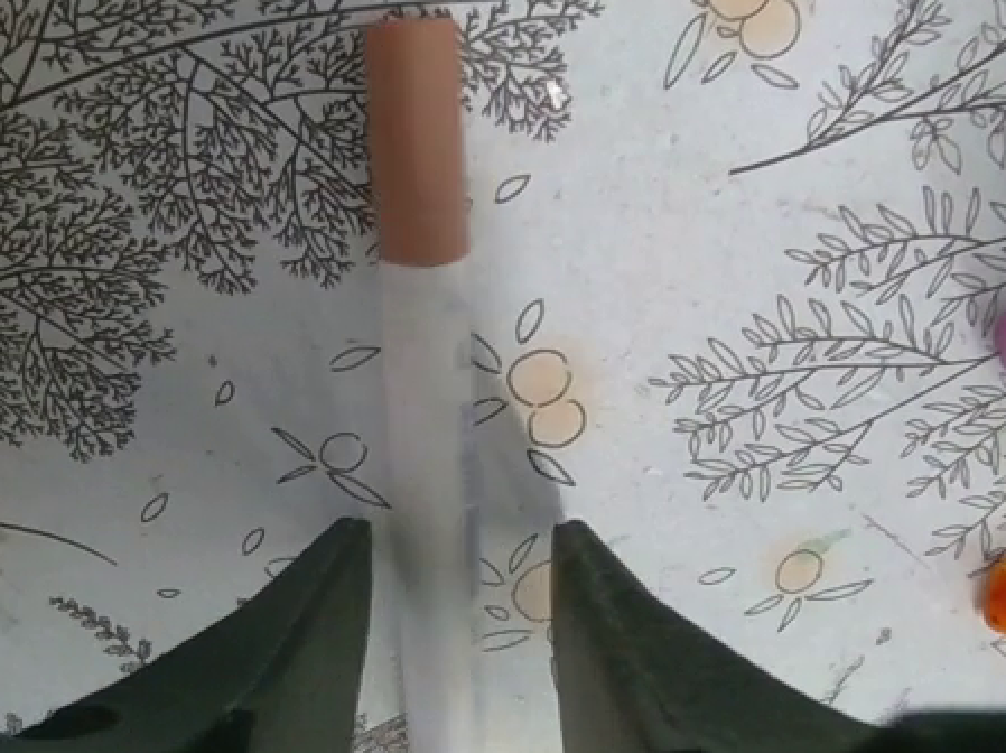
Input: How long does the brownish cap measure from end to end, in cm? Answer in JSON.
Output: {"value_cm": 3.0}
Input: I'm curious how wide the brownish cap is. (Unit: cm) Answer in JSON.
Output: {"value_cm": 1.2}
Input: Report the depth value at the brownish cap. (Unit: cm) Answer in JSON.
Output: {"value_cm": 12.2}
